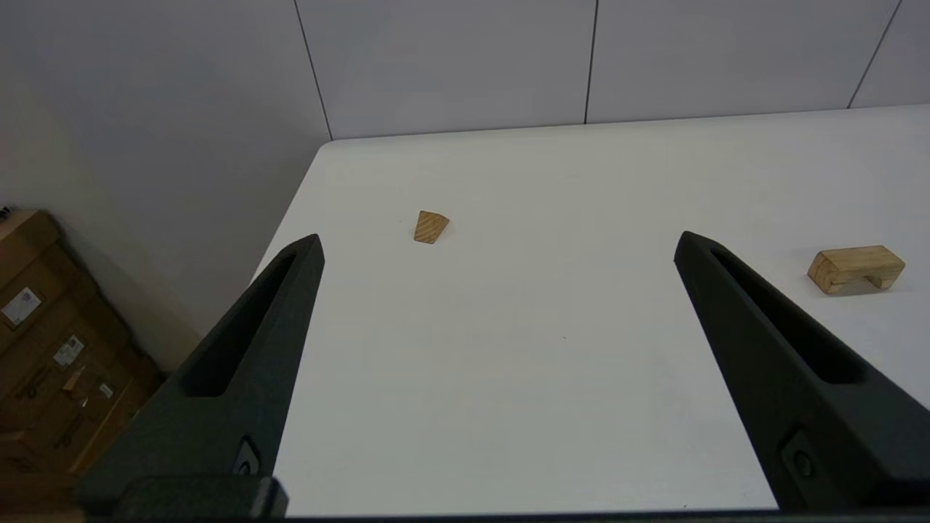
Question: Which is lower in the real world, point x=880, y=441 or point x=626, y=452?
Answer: Point x=626, y=452.

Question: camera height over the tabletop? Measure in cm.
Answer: 32.0 cm.

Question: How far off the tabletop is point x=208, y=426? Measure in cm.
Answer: 26.0 cm.

